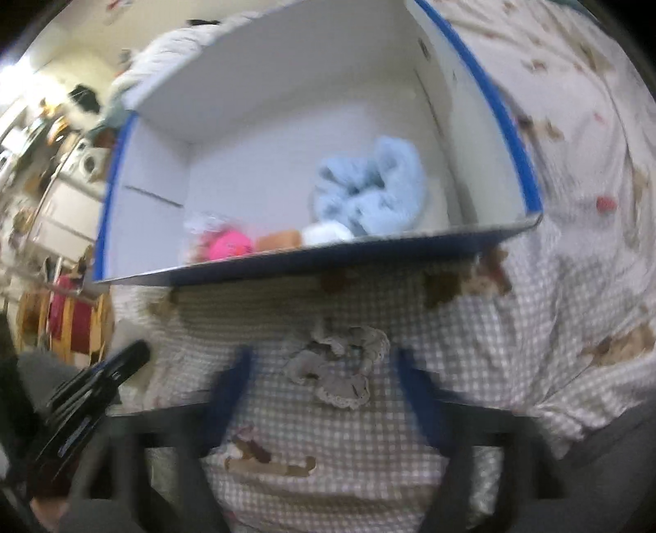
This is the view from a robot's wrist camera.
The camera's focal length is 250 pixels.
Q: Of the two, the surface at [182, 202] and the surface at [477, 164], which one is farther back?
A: surface at [182, 202]
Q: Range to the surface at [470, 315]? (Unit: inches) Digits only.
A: 5.7
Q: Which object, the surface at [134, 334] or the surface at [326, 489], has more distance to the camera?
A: surface at [134, 334]
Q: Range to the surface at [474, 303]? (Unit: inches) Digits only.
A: 5.8
